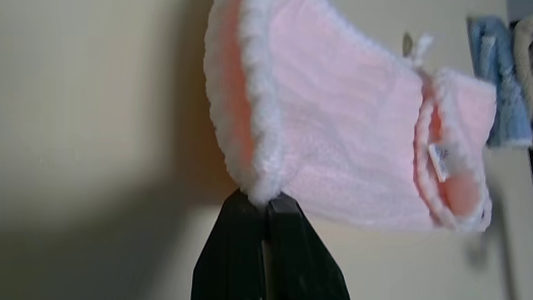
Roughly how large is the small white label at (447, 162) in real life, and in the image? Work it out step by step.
Actual size ≈ 2.4 cm
Edge pixels: (440, 142), (452, 175)
Size in pixels = √((452 − 440)² + (175 − 142)²) = 35 px
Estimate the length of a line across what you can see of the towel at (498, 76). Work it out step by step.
Actual size ≈ 16.1 cm
Edge pixels: (487, 16), (512, 146)
Size in pixels = √((512 − 487)² + (146 − 16)²) = 132 px
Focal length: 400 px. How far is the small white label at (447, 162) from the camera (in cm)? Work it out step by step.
Distance = focal length × actual size / size in pixels = 400 × 2.4 / 35 = 27.4 cm
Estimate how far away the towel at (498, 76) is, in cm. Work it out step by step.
Distance = focal length × actual size / size in pixels = 400 × 16.1 / 132 = 48.8 cm
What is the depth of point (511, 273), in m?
0.53
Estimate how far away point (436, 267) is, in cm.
33.9
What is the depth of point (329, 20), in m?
0.18
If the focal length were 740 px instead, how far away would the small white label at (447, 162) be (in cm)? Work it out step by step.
Distance = focal length × actual size / size in pixels = 740 × 2.4 / 35 = 50.7 cm
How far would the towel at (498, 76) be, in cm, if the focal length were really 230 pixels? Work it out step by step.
Distance = focal length × actual size / size in pixels = 230 × 16.1 / 132 = 28.1 cm
